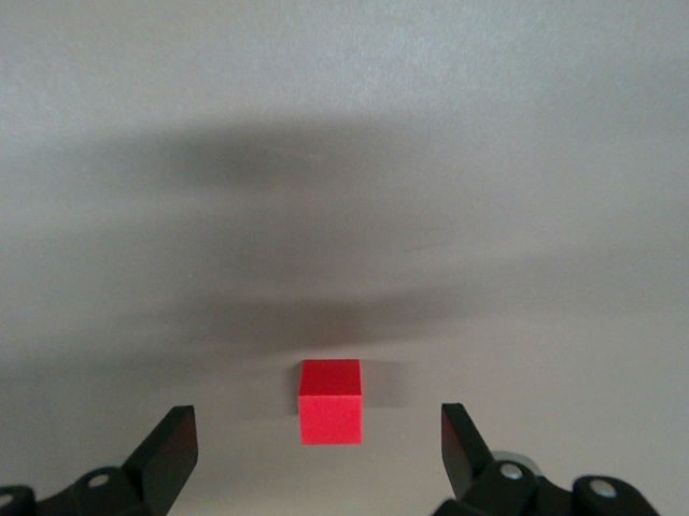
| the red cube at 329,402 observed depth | 22.8 cm |
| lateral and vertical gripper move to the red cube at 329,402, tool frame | 0.2 cm right; 2.6 cm down |
